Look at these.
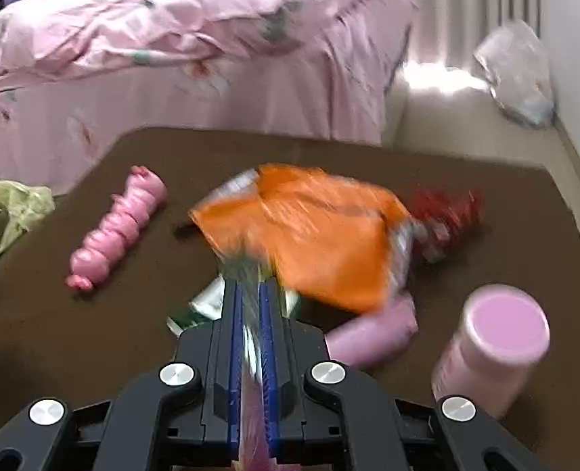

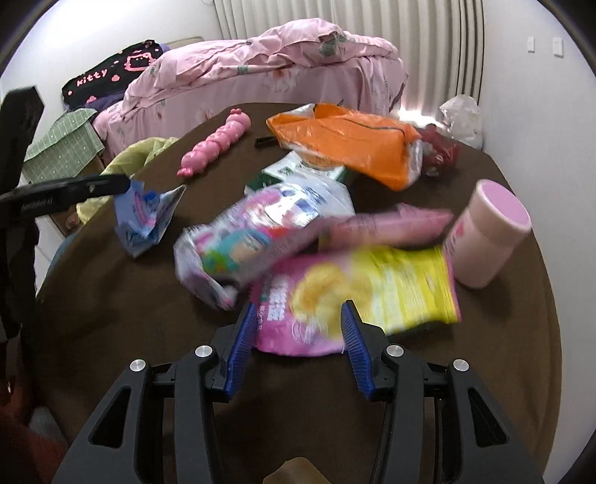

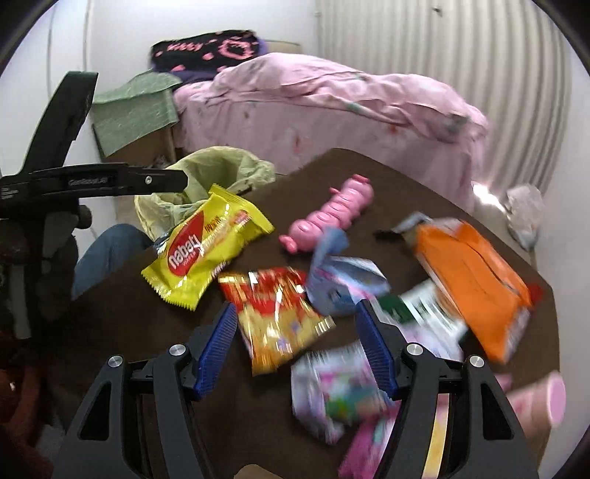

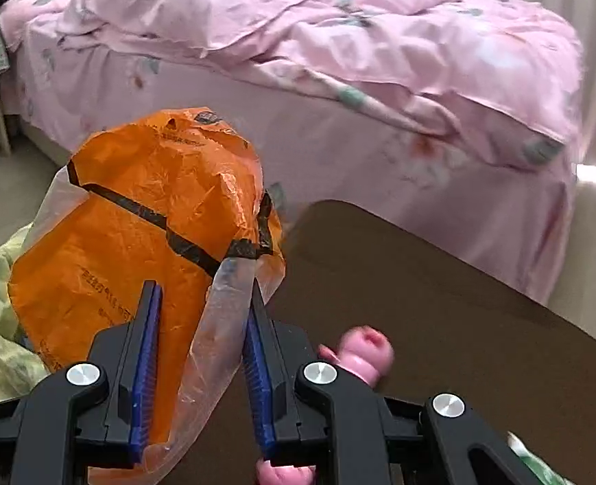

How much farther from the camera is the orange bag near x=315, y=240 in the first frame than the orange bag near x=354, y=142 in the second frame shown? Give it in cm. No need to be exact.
10 cm
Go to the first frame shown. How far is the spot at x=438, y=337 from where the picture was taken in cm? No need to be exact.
Around 27 cm
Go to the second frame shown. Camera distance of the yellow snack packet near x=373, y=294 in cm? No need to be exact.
Around 12 cm
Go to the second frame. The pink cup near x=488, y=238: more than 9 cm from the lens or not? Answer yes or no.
Yes
